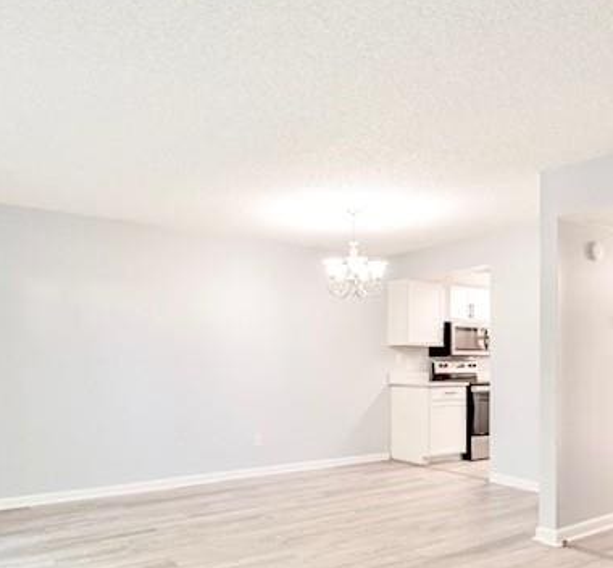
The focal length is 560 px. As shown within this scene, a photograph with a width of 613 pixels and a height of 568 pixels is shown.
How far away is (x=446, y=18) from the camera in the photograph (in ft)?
7.22

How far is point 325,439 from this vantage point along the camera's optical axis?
6.05 m

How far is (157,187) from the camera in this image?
4031 millimetres

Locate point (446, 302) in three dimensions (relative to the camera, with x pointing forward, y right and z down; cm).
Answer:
(698, 167, 26)

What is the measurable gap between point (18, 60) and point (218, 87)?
0.84m

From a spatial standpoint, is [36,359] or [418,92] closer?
[418,92]

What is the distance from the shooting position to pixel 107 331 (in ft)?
15.6

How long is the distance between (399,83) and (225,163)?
1.32m

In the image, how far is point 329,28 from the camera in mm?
2228

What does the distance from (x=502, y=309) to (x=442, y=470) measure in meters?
1.83

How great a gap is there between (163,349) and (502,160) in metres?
3.17

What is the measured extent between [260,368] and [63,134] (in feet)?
10.5

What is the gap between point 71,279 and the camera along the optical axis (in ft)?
15.2

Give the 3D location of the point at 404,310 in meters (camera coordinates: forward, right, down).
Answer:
(6.63, 1.11, 0.34)

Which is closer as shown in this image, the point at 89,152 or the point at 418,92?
the point at 418,92

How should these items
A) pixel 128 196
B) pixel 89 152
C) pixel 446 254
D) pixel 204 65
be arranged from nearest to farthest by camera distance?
pixel 204 65 < pixel 89 152 < pixel 128 196 < pixel 446 254

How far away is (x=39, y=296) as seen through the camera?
4467 mm

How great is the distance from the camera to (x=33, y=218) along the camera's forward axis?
4.53 m

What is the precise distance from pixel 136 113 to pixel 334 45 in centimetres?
109

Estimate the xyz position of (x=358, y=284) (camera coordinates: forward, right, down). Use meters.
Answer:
(4.87, 0.43, 0.03)

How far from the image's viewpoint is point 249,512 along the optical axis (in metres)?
4.18

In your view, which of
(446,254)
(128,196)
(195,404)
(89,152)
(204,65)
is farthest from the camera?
(446,254)

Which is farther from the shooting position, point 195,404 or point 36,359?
point 195,404
